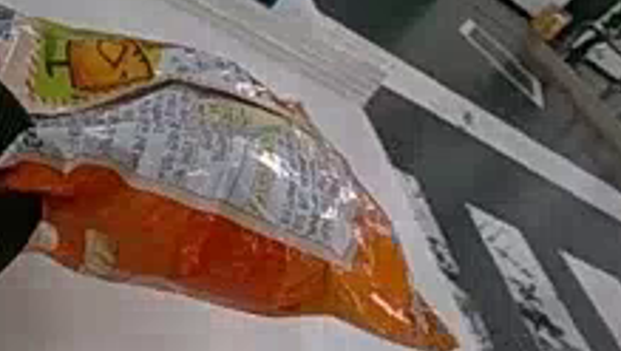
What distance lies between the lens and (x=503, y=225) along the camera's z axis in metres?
3.108

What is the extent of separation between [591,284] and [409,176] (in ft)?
4.018

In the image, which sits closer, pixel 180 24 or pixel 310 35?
pixel 180 24

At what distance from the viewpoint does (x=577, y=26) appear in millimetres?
8809

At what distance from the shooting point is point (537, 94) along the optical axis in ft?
20.427

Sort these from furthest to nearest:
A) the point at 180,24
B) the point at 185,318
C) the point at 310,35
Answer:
the point at 310,35 > the point at 180,24 > the point at 185,318

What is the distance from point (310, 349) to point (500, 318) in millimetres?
2161

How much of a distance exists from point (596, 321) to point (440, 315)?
280.3cm

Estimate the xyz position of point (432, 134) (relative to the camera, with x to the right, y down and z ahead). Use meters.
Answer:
(0.637, -0.221, 3.407)

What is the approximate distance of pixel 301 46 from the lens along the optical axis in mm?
688

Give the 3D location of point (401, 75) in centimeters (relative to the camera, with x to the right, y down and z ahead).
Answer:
(53.2, -61.0, 382.1)

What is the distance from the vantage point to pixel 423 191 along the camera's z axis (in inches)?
109.29

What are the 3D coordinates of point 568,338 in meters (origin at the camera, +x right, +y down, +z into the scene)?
(1.034, 0.663, 2.649)

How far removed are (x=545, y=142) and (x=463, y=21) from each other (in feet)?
7.158

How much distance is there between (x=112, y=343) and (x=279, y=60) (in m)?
0.447

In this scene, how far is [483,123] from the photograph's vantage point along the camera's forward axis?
4223mm

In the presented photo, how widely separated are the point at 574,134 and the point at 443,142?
3.050m

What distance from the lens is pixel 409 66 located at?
4.078 meters

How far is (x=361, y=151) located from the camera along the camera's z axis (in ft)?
2.113

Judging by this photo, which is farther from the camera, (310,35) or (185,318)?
(310,35)

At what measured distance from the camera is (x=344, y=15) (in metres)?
4.014

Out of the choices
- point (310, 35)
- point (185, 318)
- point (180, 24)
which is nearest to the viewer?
point (185, 318)
